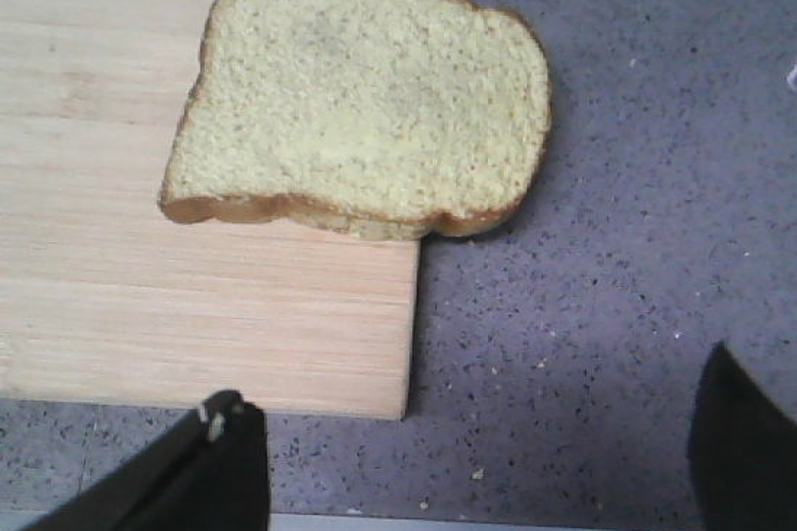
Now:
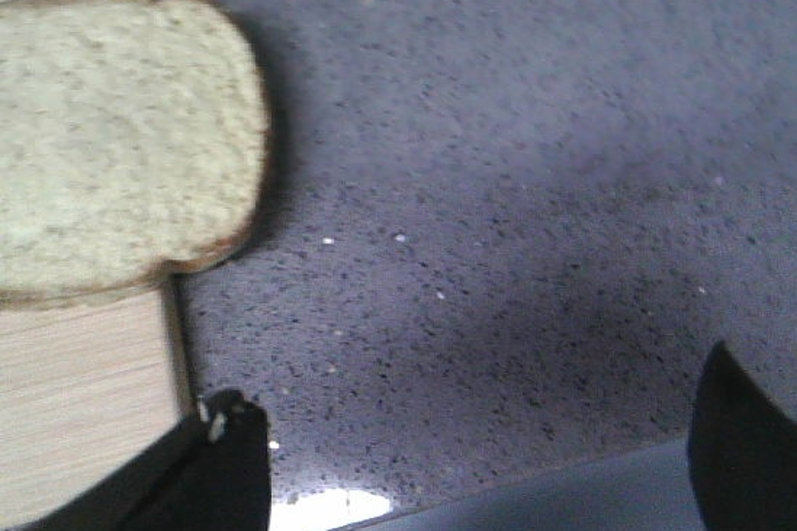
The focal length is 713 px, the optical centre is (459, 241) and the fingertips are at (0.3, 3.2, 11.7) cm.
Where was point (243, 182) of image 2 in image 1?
[520, 168]
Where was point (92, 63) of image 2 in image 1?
[418, 41]
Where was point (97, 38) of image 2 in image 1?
[426, 24]
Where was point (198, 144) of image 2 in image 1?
[490, 128]
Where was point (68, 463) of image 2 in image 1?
[302, 365]
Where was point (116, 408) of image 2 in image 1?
[356, 330]
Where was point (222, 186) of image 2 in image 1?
[502, 167]
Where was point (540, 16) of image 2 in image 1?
[784, 113]
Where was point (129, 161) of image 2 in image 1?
[432, 125]
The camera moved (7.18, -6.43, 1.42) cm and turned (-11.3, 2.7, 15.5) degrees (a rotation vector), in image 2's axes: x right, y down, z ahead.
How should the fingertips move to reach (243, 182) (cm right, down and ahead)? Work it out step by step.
Match in image 1: (520, 168)
Lens distortion: small
Corrected for the turn = (520, 168) rotated by (11.3, -2.7, -15.5) degrees = (446, 13)
Disparity in x = 446 - 243 = 203 px
Pixels from centre = 446 - 459 = -13 px
Depth = (focal length * move right - pixels from centre * move ahead) / disparity = (713 * 7.18 - (-13) * 1.42) / 203 = (5119.34 - (-18.46)) / 203 = 5137.8 / 203 = 25.3 cm
Right of the camera = (x - centre x) * depth / focal length = (243 - 459) * 25.3 / 713 = -7.7 cm
Down from the camera = (y - centre y) * depth / focal length = (182 - 241) * 25.3 / 713 = -2.1 cm
From the fingertips = (right, down, depth) - fingertips = (-7.7, -2.1, 25.3) - (0.3, 3.2, 11.7) = (-8.0, -5.3, 13.6) cm
Is that point where the fingertips would close? no
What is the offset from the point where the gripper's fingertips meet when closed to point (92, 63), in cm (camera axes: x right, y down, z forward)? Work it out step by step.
Match in image 1: (418, 41)
Lens distortion: small
Corrected for the turn = (418, 41) rotated by (11.3, -2.7, -15.5) degrees = (304, -96)
Disparity in x = 304 - 92 = 212 px
Pixels from centre = 304 - 459 = -155 px
Depth = (focal length * move right - pixels from centre * move ahead) / disparity = (713 * 7.18 - (-155) * 1.42) / 212 = (5119.34 - (-220.1)) / 212 = 5339.44 / 212 = 25.2 cm
Right of the camera = (x - centre x) * depth / focal length = (92 - 459) * 25.2 / 713 = -13.0 cm
Down from the camera = (y - centre y) * depth / focal length = (63 - 241) * 25.2 / 713 = -6.3 cm
From the fingertips = (right, down, depth) - fingertips = (-13.0, -6.3, 25.2) - (0.3, 3.2, 11.7) = (-13.3, -9.5, 13.5) cm
Is that point where the fingertips would close? no
